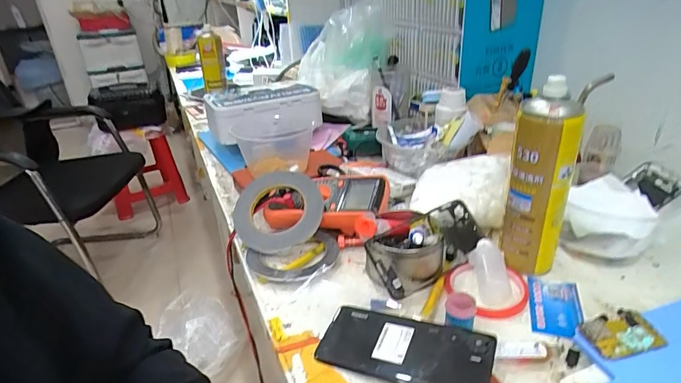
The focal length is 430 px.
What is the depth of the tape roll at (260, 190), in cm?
59.6
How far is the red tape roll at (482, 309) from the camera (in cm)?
49.4
